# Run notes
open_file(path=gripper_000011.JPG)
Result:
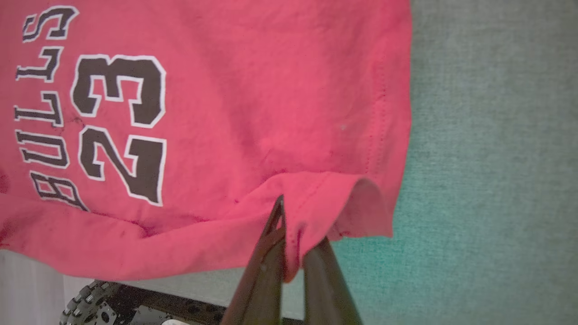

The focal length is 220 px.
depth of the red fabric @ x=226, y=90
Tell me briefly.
Around 5.0 inches.
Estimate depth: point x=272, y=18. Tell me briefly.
Close to 4.6 inches.
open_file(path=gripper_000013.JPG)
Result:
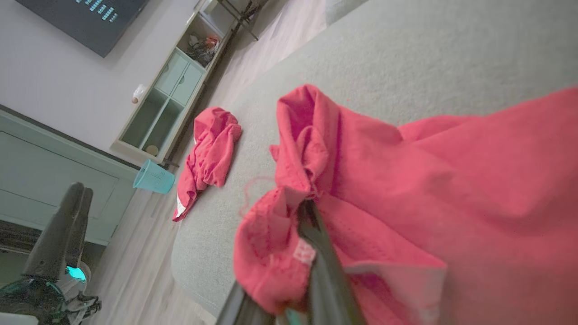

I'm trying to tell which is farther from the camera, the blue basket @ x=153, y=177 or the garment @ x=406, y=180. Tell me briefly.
Looks like the blue basket.
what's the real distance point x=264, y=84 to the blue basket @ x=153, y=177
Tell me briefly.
Straight line: 67.8 inches.
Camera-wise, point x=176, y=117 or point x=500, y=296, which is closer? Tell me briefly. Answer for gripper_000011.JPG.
Point x=500, y=296 sits closer.
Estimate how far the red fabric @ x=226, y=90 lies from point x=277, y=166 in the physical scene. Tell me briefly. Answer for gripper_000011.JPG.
Around 2.1 inches, point to point.
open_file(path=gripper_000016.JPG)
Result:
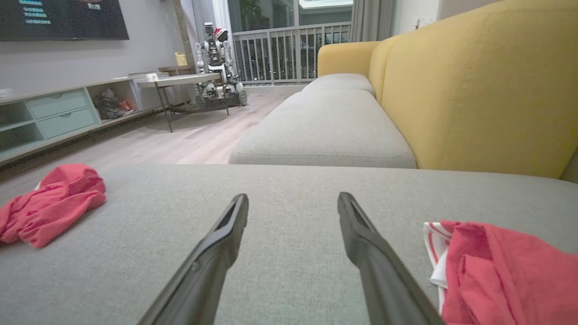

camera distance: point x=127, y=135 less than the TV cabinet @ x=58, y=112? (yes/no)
no
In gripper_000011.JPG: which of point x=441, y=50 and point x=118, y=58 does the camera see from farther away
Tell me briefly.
Point x=118, y=58, by depth.
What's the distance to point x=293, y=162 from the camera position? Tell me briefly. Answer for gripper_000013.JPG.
Roughly 4.1 inches.
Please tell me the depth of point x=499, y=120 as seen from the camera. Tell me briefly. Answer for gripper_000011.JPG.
Maybe 3.8 inches.
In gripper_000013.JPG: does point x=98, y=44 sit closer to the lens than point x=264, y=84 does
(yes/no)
no
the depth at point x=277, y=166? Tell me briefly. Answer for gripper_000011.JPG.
5.0 inches, roughly.
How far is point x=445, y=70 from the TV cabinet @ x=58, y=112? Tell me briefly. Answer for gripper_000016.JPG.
Best guess: 97.2 inches.
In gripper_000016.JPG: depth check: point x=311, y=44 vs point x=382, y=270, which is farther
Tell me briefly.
Point x=311, y=44 is the more distant one.
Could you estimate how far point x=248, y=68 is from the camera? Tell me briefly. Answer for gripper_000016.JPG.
Somewhere near 159.5 inches.
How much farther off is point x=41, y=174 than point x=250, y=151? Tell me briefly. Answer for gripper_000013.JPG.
Something like 63.8 inches.
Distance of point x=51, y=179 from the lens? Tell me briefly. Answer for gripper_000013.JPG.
Approximately 79.8 inches.
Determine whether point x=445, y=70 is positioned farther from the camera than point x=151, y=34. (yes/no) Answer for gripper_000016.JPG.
no
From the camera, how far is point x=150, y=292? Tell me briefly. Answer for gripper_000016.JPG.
Approximately 8.9 inches.
